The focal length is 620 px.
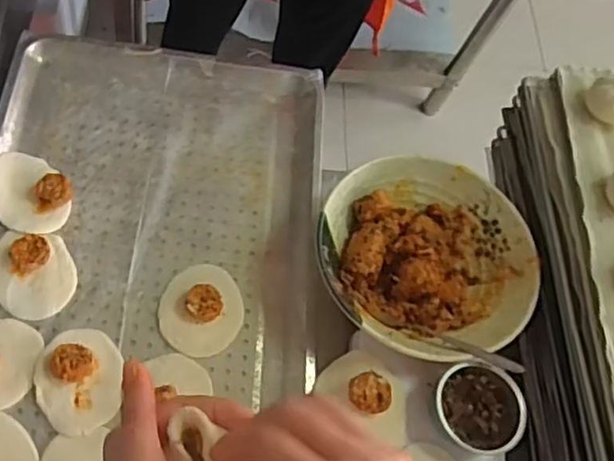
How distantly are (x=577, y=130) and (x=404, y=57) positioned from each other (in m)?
1.242

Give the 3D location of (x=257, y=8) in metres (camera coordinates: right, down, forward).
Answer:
(-0.139, -0.559, 1.603)

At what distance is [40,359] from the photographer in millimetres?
585

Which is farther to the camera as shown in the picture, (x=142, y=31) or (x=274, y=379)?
(x=142, y=31)

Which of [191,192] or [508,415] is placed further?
[191,192]

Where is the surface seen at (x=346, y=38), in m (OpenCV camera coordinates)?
(0.055, -0.337, 1.154)

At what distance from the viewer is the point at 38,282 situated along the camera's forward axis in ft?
2.027

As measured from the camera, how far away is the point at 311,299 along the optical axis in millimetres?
682

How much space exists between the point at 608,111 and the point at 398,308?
0.923ft

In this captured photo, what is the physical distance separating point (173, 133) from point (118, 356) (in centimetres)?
28.5

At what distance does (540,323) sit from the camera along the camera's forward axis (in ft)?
2.305

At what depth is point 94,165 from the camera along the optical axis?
70.0 centimetres

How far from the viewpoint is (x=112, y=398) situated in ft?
1.935

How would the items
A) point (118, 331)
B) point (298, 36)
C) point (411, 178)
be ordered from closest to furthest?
point (118, 331) → point (411, 178) → point (298, 36)

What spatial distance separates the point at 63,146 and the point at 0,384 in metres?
0.289

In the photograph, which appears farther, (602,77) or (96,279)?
(602,77)

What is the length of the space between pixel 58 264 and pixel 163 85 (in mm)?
261

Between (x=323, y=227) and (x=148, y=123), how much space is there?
0.839 ft

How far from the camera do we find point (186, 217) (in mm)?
704

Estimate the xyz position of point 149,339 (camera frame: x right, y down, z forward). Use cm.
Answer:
(-16.8, 11.5, 63.1)

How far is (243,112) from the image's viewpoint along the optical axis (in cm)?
77.1

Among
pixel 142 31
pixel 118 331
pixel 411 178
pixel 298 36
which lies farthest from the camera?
pixel 142 31

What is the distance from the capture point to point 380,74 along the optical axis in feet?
5.688
